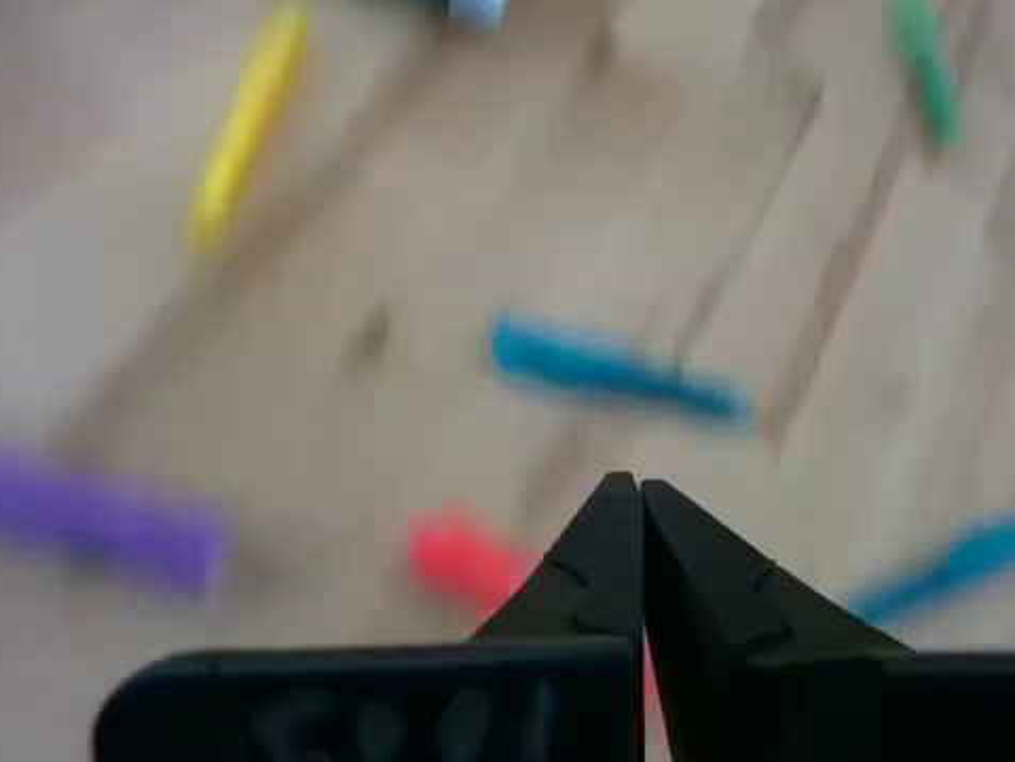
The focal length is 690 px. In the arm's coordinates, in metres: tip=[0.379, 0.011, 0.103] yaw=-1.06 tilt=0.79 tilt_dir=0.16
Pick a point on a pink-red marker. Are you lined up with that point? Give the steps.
Pink-red marker: at (455, 566)
Going straight down, the gripper lands at: (516, 571)
Error right in the image ≈ -0.018 m
Error up in the image ≈ 0.000 m
Image right, in the arm's axes = (cos(yaw), sin(yaw)) = (cos(-1.06), sin(-1.06)) = (0.489, -0.872)
Image up, in the arm's axes = (-sin(yaw), cos(yaw)) = (0.872, 0.489)
Move = error right × image right + error up × image up = -0.018 × (0.489, -0.872) + 0.000 × (0.872, 0.489) = (-0.009, 0.016) m
New position = tip + move = (0.379, 0.011) + (-0.009, 0.016) = (0.370, 0.027) m
Distance to move = √((-0.009)² + 0.016²) = 0.018 m
Lined up (within 0.02 m)? 0.018 < 0.02, so yes
